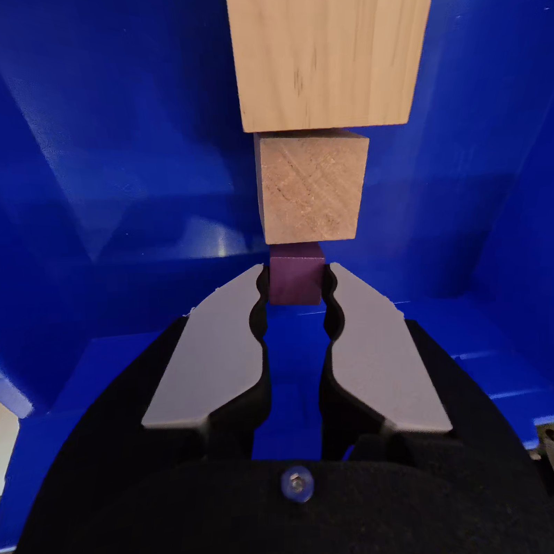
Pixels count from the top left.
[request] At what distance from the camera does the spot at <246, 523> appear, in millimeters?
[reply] 43mm
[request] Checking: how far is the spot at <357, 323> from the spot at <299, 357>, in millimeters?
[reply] 88mm
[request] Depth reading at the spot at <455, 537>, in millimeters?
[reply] 39mm
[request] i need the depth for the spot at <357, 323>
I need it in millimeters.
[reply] 88mm
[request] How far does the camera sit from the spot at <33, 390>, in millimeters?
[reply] 144mm
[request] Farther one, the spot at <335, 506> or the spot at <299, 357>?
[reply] the spot at <299, 357>
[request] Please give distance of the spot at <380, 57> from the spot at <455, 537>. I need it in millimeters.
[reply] 105mm
